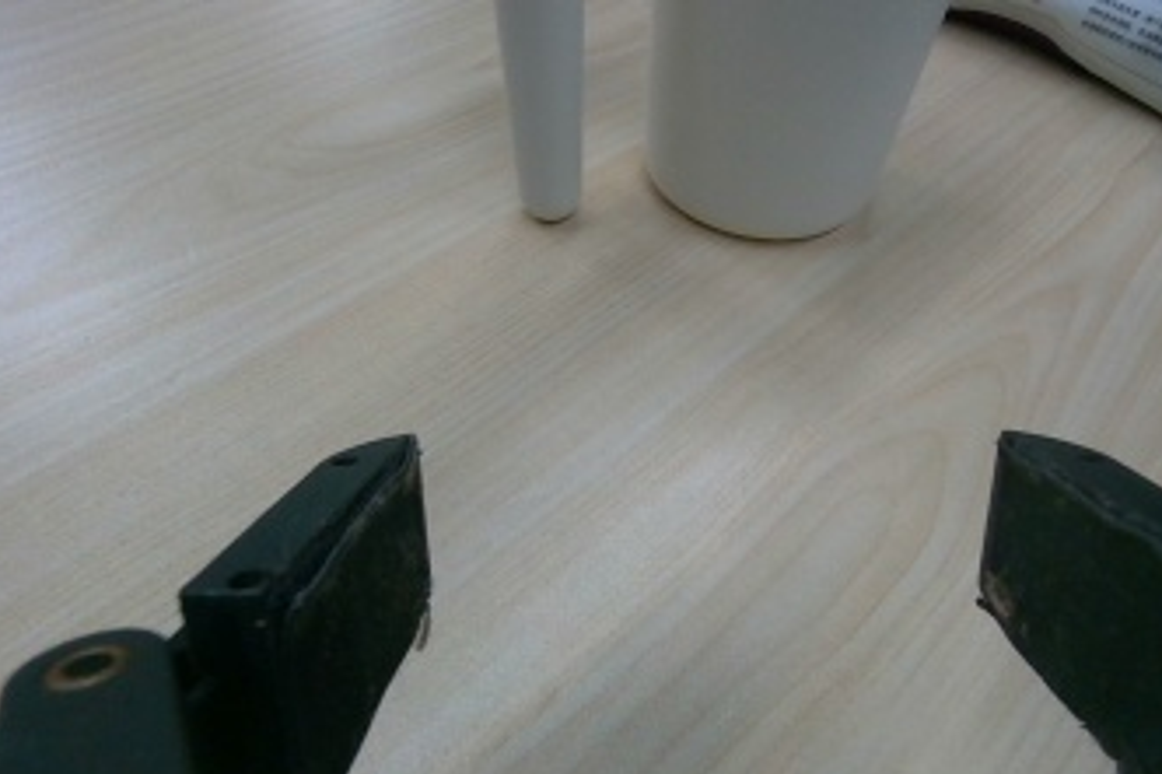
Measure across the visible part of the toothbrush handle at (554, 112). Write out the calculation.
Physical span ~ 1.7 cm
Endpoints: (512, 112), (582, 112)
Span in pixels = 582 - 512 = 70 px
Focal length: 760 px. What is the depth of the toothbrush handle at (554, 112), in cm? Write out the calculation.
Depth = focal length * physical span / span in pixels = 760 * 1.7 / 70 = 18.5 cm
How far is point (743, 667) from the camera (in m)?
0.141
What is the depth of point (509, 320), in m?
0.191
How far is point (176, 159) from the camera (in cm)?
22.0
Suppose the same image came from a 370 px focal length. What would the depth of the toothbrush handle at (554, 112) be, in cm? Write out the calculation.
Depth = focal length * physical span / span in pixels = 370 * 1.7 / 70 = 9.0 cm
